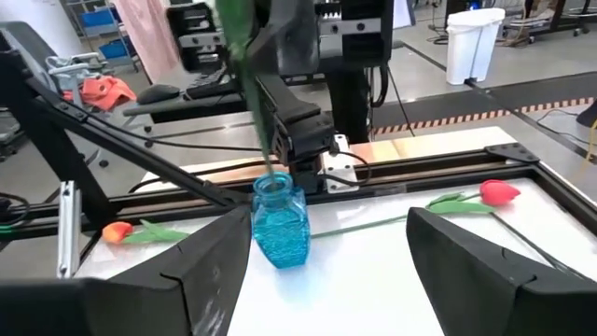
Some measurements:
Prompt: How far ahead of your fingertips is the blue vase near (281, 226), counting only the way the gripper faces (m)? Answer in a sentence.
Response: The remaining forward travel before the fingers are even with the blue vase near (281, 226) is 0.214 m.

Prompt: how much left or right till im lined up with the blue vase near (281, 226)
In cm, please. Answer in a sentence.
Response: The horizontal offset in the image from the tool tip to the blue vase near (281, 226) is 3.7 cm left.

